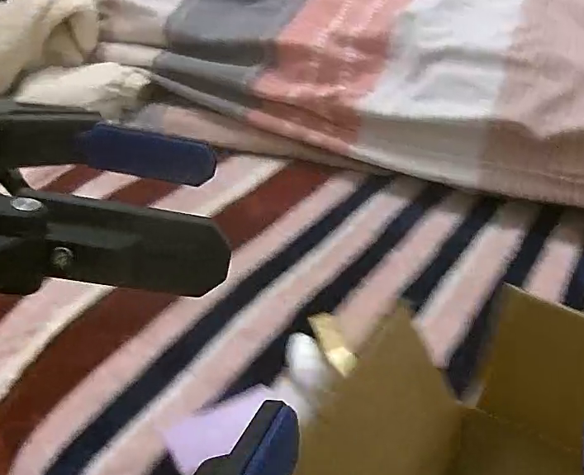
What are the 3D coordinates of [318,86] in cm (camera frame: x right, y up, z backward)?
(2.7, 19.5, -64.5)

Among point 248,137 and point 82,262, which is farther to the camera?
point 248,137

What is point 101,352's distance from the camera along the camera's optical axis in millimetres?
433

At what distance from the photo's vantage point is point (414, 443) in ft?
0.723

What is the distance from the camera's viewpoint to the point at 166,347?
0.435 metres

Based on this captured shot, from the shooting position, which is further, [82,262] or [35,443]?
[35,443]

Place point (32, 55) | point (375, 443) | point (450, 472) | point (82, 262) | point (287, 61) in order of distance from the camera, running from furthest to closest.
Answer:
point (32, 55)
point (287, 61)
point (450, 472)
point (375, 443)
point (82, 262)

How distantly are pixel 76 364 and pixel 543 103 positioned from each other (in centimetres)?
53.9

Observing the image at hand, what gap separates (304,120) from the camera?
2.153ft

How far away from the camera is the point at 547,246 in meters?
0.511

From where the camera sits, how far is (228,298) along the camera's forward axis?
47.9cm

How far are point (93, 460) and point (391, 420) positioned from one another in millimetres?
260

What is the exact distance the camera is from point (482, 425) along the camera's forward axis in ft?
0.794

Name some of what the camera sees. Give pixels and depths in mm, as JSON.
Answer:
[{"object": "striped blanket", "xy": [106, 314], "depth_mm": 471}, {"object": "open cardboard box", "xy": [536, 372], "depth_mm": 217}]

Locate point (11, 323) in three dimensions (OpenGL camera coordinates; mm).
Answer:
(-300, -78, -471)

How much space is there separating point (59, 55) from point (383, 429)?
84.1 cm

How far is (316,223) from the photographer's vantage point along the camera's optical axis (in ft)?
1.877

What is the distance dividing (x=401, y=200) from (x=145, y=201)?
0.316m
